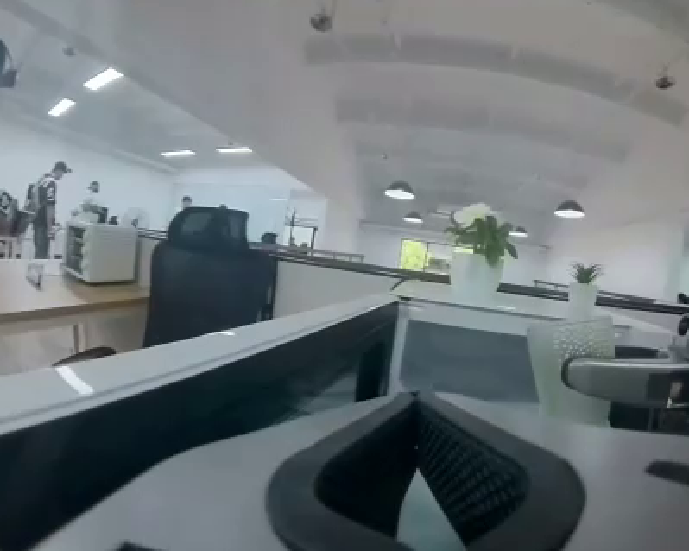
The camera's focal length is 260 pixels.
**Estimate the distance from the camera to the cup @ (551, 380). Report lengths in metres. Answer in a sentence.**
The camera depth at the cup @ (551, 380) is 0.15 m.

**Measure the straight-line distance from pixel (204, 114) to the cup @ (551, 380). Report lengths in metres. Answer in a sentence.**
Between pixel (204, 114) and the cup @ (551, 380), the distance is 3.24 m.

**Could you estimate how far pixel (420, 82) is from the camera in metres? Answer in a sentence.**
Judging by eye, pixel (420, 82) is 2.96 m from the camera.

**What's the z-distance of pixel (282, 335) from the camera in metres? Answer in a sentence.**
The range from the camera to pixel (282, 335) is 0.15 m.

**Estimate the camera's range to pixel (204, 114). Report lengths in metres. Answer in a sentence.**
Pixel (204, 114) sits 2.37 m from the camera.

